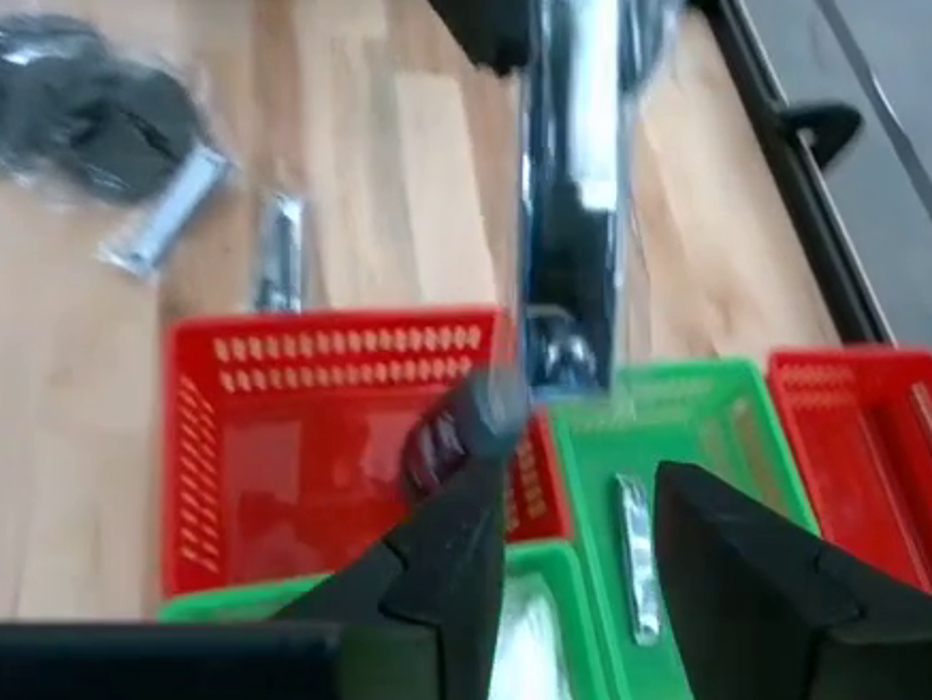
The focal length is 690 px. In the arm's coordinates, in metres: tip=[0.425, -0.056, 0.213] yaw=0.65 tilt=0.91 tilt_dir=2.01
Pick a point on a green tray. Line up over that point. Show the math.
Green tray: at (687, 412)
Spot straight below the gripper: (406, 653)
Offset right in the picture ~ 0.137 m
Offset up in the picture ~ 0.122 m
Picture right, in the arm's axes = (cos(yaw), sin(yaw)) = (cos(0.65), sin(0.65)) = (0.796, 0.605)
Picture up, in the arm's axes = (-sin(yaw), cos(yaw)) = (-0.605, 0.796)
Move = offset right * picture right + offset up * picture up = 0.137 * (0.796, 0.605) + 0.122 * (-0.605, 0.796) = (0.035, 0.180) m
Target = tip + move = (0.425, -0.056) + (0.035, 0.180) = (0.460, 0.124) m
Length of the move = sqrt(0.035**2 + 0.180**2) = 0.183 m
Lined up already (within 0.02 m)? 0.183 >= 0.02, so no
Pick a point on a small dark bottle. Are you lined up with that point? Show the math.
Small dark bottle: at (474, 425)
Spot straight below the gripper: (406, 653)
Offset right in the picture ~ 0.006 m
Offset up in the picture ~ 0.062 m
Picture right, in the arm's axes = (cos(yaw), sin(yaw)) = (cos(0.65), sin(0.65)) = (0.796, 0.605)
Picture up, in the arm's axes = (-sin(yaw), cos(yaw)) = (-0.605, 0.796)
Move = offset right * picture right + offset up * picture up = 0.006 * (0.796, 0.605) + 0.062 * (-0.605, 0.796) = (-0.033, 0.053) m
Target = tip + move = (0.425, -0.056) + (-0.033, 0.053) = (0.392, -0.003) m
Length of the move = sqrt((-0.033)**2 + 0.053**2) = 0.062 m
Lined up (within 0.02 m)? 0.062 >= 0.02, so no
